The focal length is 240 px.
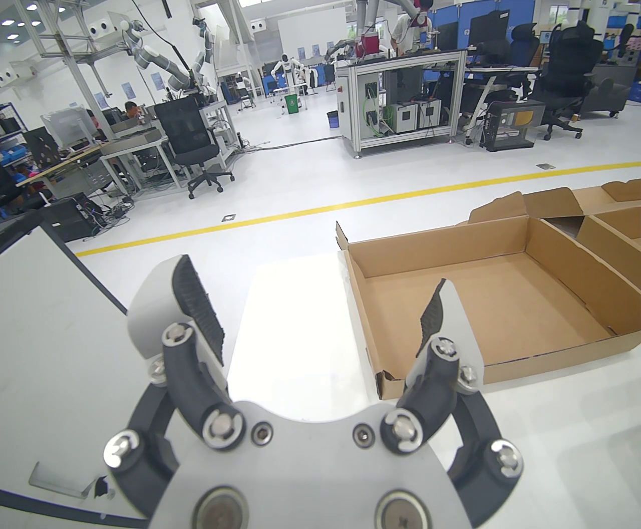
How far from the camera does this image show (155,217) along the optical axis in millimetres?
2600

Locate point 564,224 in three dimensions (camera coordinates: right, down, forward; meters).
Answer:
(0.460, -0.079, 0.405)

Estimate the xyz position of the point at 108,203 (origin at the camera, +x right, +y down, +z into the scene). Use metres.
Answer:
(-2.834, -0.898, 3.196)

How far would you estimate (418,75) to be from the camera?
2944mm

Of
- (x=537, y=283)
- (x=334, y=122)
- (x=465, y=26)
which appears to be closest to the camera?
(x=537, y=283)

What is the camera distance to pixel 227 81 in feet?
19.73

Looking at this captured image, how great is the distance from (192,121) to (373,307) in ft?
10.67

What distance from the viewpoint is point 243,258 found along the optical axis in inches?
68.51

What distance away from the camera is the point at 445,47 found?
8.606ft

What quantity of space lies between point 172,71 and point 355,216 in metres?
3.00

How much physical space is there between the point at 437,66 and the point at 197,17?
12.334 ft

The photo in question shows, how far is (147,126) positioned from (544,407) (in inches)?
180.15

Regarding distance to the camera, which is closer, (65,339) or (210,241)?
(65,339)

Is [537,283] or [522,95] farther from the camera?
[522,95]

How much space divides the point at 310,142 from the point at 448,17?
7.455 ft

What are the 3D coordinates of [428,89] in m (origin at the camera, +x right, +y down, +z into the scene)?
(1.638, -2.521, 3.240)

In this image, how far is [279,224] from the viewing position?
200.0cm

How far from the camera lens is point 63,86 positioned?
327.2 centimetres

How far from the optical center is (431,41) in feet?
8.56

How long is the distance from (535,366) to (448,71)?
372.1 centimetres

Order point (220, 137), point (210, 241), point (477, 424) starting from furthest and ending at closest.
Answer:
point (220, 137), point (210, 241), point (477, 424)

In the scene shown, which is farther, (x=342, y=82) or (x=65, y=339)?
(x=342, y=82)

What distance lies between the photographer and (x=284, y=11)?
508.5cm
